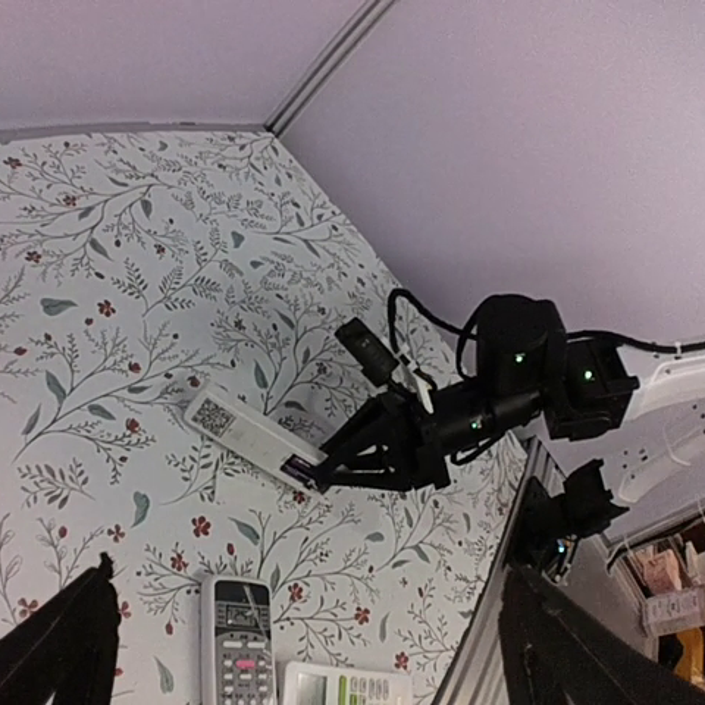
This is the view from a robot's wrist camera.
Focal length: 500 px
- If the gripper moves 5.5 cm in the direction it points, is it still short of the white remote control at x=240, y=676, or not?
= Yep.
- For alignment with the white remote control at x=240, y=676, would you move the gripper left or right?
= left
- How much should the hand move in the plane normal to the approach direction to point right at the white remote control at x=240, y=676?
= Left 4.7 cm, down 23.8 cm.
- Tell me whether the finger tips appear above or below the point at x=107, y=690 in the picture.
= Above.
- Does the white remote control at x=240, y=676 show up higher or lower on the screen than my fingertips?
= Lower.
